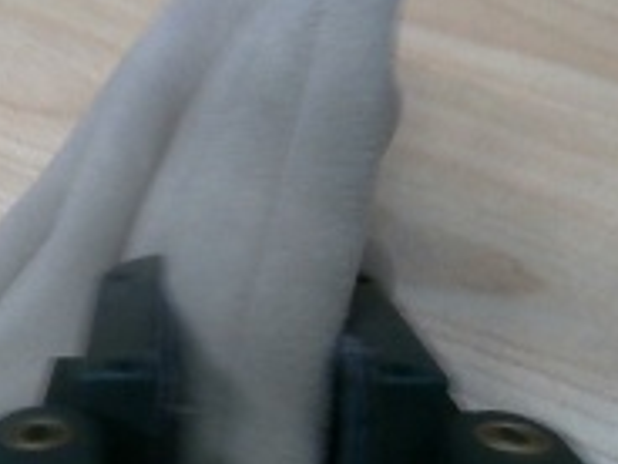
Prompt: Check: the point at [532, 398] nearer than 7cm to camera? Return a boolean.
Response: false

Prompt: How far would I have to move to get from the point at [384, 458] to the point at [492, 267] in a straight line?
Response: From the point at [384, 458] to the point at [492, 267] it is 7.4cm.

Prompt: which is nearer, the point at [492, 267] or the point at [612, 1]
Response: For the point at [492, 267] versus the point at [612, 1], closer to the camera is the point at [492, 267].

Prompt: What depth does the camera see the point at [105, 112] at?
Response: The camera's distance to the point at [105, 112] comes out to 15.1cm.

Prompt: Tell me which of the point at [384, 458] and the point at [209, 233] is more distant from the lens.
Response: Out of the point at [384, 458] and the point at [209, 233], the one further from the camera is the point at [209, 233].

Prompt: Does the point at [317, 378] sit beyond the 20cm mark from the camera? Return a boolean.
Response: false

